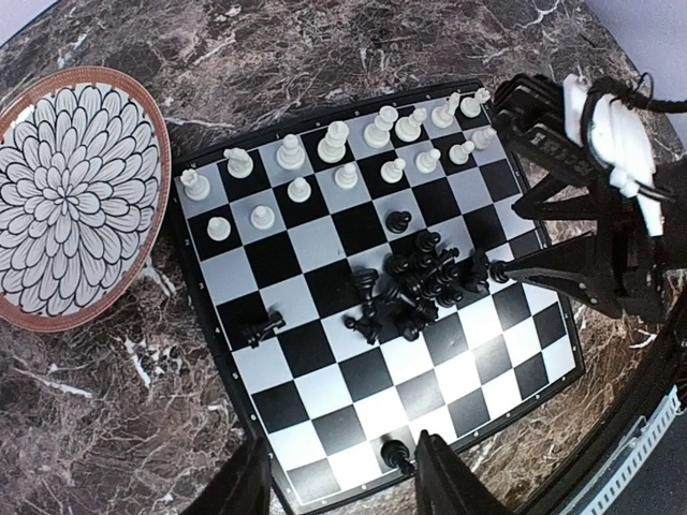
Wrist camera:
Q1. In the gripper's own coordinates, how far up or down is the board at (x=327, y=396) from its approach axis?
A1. 9.6 centimeters down.

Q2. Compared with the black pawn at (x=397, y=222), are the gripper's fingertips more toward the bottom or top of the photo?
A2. Bottom.

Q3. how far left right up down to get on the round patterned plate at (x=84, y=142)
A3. 20.7 centimeters to the left and 7.5 centimeters up.

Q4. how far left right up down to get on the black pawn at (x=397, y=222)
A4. 4.0 centimeters to the right and 0.8 centimeters up.

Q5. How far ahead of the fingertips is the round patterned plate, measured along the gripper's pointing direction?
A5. 19.6 centimeters.

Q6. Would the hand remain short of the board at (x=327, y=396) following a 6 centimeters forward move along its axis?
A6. Yes.

